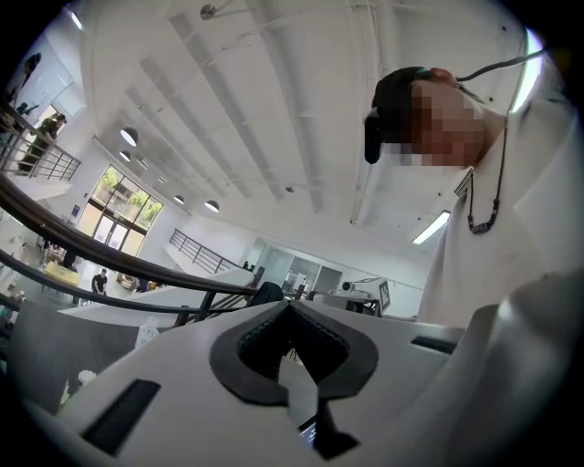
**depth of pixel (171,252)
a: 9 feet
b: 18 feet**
b

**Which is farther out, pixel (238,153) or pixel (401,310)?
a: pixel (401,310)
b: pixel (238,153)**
b

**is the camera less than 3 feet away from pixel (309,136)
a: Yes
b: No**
b

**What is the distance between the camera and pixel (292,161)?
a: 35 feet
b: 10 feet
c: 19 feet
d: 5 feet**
b

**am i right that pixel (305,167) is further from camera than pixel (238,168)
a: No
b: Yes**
a

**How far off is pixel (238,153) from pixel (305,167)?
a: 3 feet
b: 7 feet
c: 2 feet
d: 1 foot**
b

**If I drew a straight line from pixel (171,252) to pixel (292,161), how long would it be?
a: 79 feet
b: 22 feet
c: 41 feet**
b

